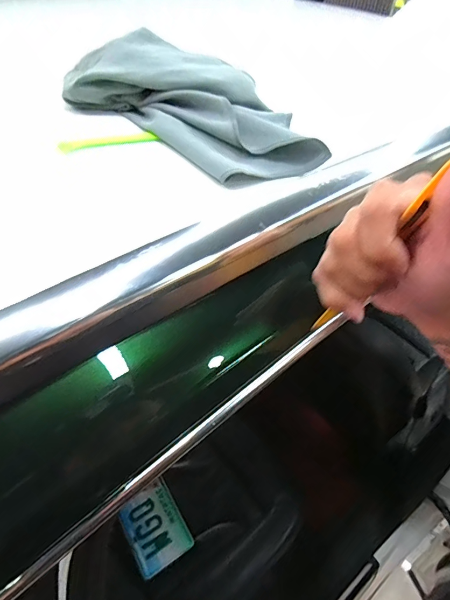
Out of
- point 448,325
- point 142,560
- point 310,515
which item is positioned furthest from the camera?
point 310,515

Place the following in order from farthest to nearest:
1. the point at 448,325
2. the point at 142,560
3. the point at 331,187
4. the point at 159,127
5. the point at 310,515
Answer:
the point at 310,515, the point at 142,560, the point at 159,127, the point at 331,187, the point at 448,325

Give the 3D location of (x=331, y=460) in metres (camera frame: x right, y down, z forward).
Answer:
(0.309, 0.465, 1.155)

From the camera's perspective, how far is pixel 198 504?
1039 millimetres

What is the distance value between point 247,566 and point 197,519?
167 millimetres

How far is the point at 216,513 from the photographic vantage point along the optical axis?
1.034m

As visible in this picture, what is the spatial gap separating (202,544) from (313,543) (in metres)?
0.322

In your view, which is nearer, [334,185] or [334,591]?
[334,185]

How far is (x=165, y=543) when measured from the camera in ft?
3.336

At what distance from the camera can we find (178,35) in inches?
39.43

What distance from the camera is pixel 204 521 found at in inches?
40.18

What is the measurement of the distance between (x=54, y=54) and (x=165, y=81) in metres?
0.931

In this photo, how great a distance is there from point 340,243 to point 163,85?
0.257 metres

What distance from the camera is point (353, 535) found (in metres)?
1.106

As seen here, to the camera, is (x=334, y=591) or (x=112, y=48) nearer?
(x=112, y=48)

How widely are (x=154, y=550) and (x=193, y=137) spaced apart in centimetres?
101.5

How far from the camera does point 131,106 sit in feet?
1.289

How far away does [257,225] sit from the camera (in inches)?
10.72

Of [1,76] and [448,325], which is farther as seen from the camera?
[1,76]

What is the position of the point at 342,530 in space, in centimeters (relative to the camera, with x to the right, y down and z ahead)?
(32.6, 64.3, 111.3)

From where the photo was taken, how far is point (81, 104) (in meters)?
0.389

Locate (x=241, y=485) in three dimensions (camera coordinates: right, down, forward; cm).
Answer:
(4.4, 49.3, 106.1)

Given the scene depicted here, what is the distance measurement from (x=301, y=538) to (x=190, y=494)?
1.108 feet
